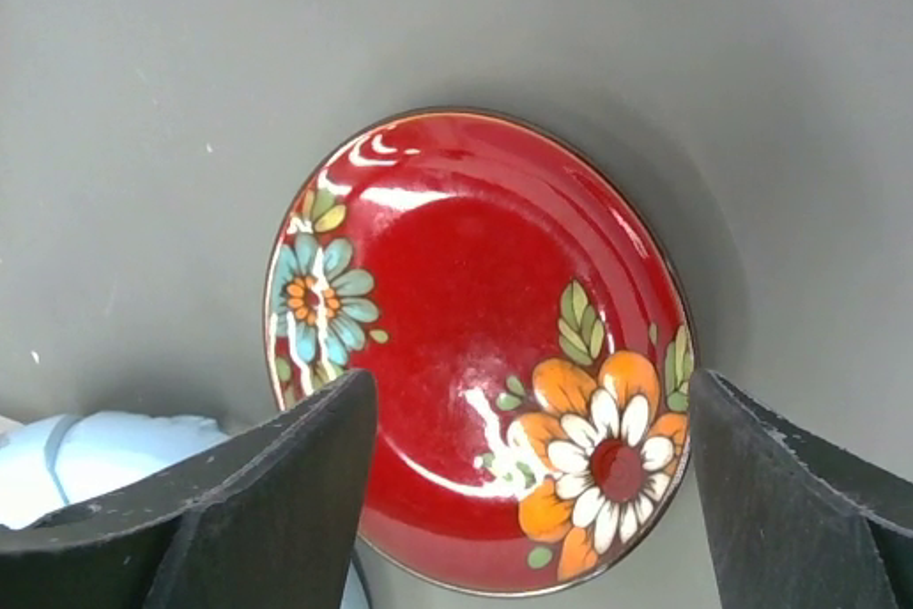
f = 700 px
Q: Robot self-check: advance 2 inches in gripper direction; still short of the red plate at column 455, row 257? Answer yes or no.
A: yes
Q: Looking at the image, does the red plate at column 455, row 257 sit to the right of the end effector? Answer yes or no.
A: no
